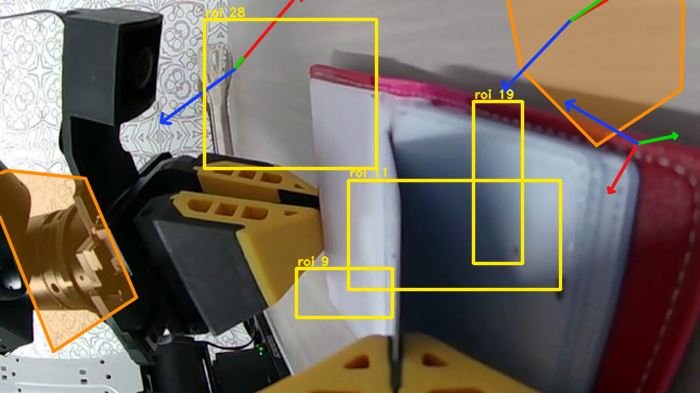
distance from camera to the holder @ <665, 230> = 51 mm
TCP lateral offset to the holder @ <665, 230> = 32 mm right
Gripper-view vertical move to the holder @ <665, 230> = Up
